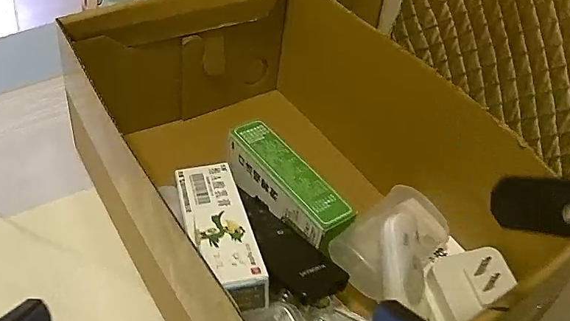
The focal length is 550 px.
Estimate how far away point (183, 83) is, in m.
0.473
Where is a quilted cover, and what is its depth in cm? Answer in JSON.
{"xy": [529, 27], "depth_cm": 63.6}
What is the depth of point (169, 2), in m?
0.417
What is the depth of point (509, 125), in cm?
69.3
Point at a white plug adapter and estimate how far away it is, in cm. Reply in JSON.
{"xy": [470, 285], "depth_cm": 30.6}
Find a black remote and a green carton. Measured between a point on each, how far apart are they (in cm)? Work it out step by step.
Black remote: at (293, 256), depth ≈ 34.5 cm
Green carton: at (289, 182), depth ≈ 37.3 cm
Difference in the image plane ≈ 4.6 cm
Depth difference = 37.3 - 34.5 = 2.8 cm
Distance = √(difference in the image plane² + depth difference²) = √(4.6² + 2.8²) = 5.4 cm
